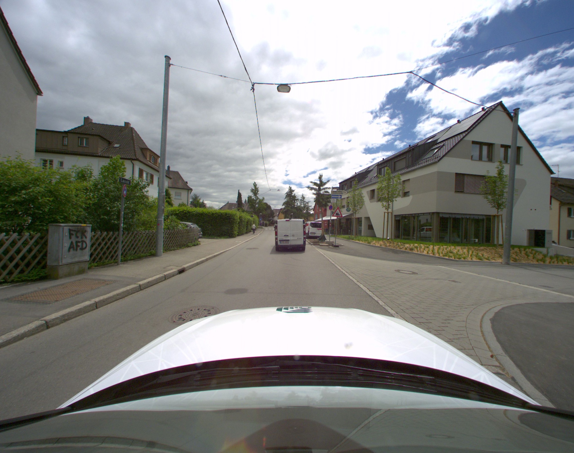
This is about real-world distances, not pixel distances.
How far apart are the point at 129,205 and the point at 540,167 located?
32346 mm

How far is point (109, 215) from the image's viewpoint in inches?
293

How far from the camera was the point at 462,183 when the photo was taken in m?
19.1

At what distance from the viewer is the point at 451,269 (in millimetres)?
9469

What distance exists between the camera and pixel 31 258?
5.00 meters

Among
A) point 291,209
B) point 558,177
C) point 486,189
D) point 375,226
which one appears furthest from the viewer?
point 291,209

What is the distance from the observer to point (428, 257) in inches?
517

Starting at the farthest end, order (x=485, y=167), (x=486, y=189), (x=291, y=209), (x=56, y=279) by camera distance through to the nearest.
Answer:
1. (x=291, y=209)
2. (x=485, y=167)
3. (x=486, y=189)
4. (x=56, y=279)

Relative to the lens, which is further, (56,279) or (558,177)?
(558,177)

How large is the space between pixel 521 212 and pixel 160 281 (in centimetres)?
2880

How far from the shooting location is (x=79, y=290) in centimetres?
462

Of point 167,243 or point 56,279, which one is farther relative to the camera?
point 167,243

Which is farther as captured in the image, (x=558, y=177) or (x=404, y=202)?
(x=558, y=177)

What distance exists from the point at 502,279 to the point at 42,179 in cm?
1459

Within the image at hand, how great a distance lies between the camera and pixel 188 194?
42.3 m

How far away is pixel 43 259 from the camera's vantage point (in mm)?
5244

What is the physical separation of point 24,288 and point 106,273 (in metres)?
1.57

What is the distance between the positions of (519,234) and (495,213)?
3.36m

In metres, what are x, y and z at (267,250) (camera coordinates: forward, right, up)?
(13.45, -1.49, -1.54)

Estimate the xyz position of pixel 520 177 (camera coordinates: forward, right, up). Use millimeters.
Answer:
(19925, 21306, 4421)

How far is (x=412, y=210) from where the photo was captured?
69.2 ft

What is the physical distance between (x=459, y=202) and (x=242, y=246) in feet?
61.5

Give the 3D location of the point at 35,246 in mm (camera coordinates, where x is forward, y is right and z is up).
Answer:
(5091, -6043, -502)
